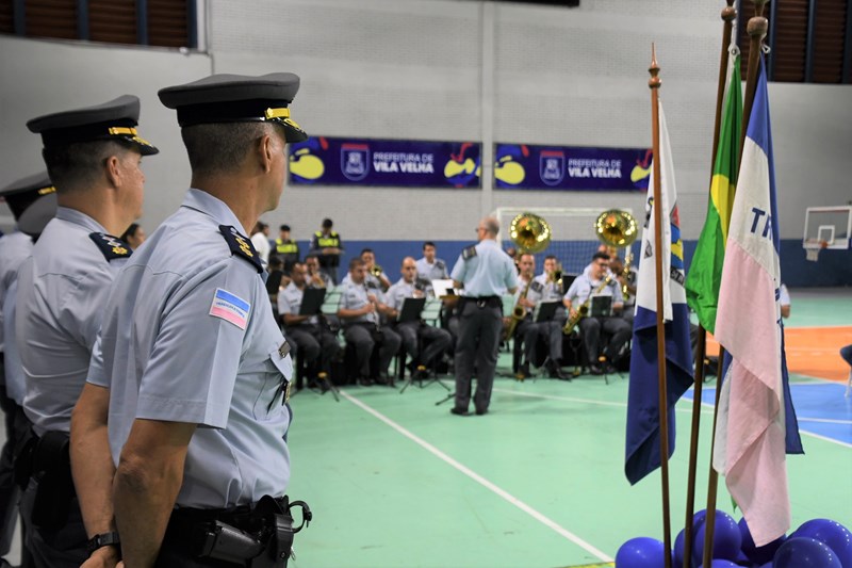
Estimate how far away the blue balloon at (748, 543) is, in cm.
389.8
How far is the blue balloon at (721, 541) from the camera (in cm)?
378.5
